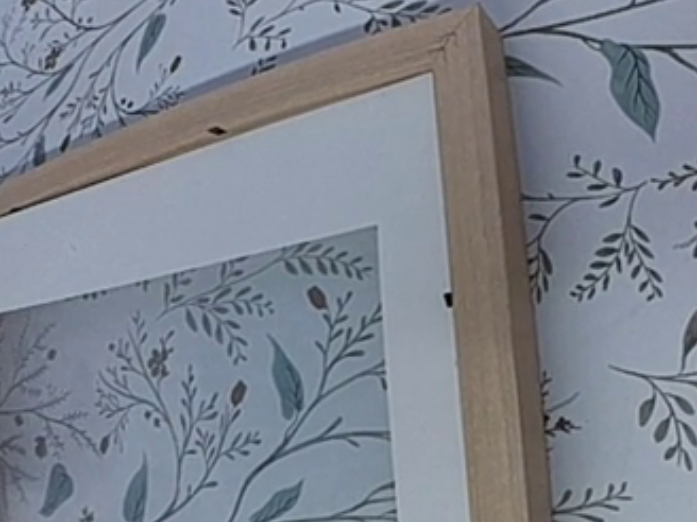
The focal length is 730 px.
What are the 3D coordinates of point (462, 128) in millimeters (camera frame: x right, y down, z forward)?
(35, -42, 224)

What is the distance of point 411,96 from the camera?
24.2 centimetres

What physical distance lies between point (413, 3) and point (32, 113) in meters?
0.248

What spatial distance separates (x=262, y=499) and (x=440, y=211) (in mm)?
128

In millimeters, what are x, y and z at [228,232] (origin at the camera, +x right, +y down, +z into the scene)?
(-46, -11, 277)

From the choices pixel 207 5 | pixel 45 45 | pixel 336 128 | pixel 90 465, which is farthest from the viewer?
pixel 45 45

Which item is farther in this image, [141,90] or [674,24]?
[141,90]

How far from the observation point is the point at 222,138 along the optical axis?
281 mm

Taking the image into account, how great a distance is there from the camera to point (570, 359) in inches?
8.48

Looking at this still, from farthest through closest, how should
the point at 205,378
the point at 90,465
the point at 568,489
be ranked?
the point at 90,465
the point at 205,378
the point at 568,489

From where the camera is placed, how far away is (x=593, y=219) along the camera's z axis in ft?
0.725

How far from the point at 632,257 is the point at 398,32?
0.111m

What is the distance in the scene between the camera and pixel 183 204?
29.1cm

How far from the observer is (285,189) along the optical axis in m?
0.264

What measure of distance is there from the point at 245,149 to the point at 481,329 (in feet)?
0.398

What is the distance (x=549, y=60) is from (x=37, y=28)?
1.108 feet

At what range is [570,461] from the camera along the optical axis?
209mm

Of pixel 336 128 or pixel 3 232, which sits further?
pixel 3 232

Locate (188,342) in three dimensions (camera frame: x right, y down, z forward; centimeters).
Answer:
(-6.7, 3.3, 29.7)

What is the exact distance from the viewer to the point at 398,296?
233 mm

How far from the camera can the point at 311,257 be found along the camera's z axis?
0.273m

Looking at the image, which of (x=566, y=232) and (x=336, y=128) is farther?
(x=336, y=128)
